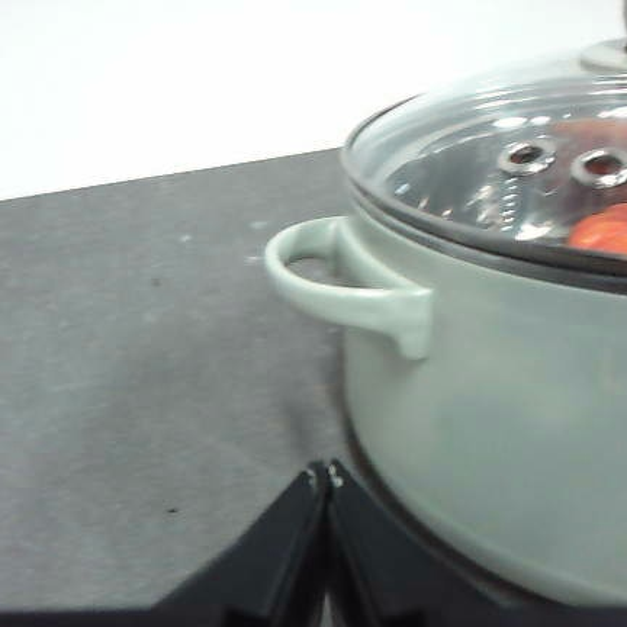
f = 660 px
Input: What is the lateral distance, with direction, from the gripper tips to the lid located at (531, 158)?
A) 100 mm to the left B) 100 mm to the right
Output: B)
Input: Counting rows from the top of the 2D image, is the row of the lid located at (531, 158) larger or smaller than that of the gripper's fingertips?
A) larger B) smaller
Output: B)
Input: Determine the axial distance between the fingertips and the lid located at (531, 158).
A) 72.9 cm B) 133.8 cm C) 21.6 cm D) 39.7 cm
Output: C)
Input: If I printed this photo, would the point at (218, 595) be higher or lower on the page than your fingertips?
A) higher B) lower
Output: B)
